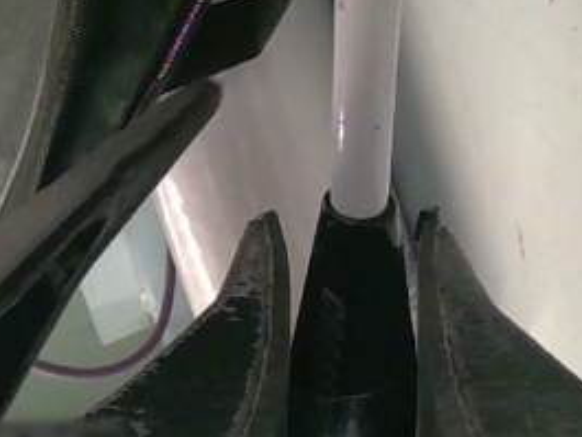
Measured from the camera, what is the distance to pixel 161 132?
170 mm

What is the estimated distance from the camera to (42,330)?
0.162 meters

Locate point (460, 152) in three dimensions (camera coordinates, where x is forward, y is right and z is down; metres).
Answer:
(0.230, 0.042, -0.016)

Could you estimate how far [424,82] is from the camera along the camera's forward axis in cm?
23.5

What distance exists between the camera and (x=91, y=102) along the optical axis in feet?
0.674

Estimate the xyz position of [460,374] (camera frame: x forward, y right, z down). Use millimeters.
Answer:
(86, 15, 14)

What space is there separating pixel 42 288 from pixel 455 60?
10.7cm

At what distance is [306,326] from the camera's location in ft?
0.361

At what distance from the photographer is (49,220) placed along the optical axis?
0.167m

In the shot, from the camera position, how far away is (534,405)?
78 mm

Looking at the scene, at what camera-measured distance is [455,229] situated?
0.822 ft

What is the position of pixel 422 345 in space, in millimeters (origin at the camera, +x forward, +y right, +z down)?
(95, 13, 13)

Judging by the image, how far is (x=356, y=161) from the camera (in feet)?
0.353
